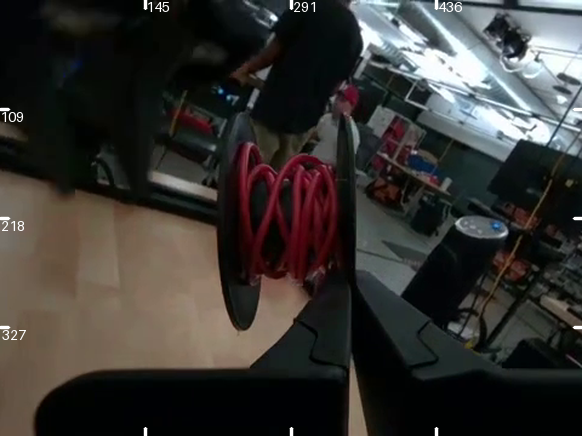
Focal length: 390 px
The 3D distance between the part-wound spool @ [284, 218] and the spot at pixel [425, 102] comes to 219.1 inches.
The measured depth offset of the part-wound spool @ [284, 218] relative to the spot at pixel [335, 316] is 1.7 inches.
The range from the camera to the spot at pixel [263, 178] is 4.7 inches.
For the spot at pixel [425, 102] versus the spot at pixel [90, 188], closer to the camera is the spot at pixel [90, 188].
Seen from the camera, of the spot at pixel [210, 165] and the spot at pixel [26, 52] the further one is the spot at pixel [210, 165].
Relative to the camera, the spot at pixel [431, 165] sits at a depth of 203.0 inches.
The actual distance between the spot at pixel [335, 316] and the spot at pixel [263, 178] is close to 2.3 inches.
